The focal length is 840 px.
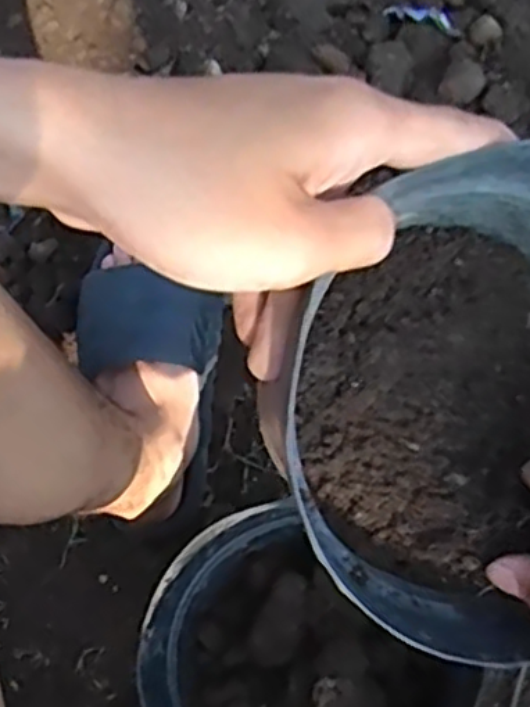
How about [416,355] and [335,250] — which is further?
[416,355]

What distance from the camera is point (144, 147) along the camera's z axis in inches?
9.10

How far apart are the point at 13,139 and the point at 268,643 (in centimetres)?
45.1

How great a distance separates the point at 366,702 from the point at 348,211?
412mm

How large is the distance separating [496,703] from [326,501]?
381 millimetres

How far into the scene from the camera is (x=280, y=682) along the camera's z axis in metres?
0.579

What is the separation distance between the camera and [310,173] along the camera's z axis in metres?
0.253

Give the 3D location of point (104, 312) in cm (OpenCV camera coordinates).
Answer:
(-12.8, -3.2, 66.5)

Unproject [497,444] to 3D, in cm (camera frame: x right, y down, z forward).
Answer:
(9.8, 4.0, 36.4)

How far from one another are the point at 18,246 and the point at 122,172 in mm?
585

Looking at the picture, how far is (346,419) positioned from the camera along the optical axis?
340 mm

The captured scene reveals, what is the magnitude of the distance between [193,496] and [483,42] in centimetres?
46.4

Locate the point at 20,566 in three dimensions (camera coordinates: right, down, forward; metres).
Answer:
(-0.212, 0.184, 0.692)

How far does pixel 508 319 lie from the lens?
1.219ft

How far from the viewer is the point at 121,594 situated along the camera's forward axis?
2.294ft

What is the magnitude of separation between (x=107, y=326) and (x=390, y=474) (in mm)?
371

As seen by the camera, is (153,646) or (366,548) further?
(153,646)

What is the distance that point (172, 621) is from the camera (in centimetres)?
58.4

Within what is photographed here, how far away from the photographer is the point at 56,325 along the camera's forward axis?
2.514ft

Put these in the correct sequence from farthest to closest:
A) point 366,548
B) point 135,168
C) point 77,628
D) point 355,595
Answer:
1. point 77,628
2. point 366,548
3. point 355,595
4. point 135,168

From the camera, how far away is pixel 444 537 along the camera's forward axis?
0.337m

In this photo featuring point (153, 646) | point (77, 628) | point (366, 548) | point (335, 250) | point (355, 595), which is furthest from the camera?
point (77, 628)
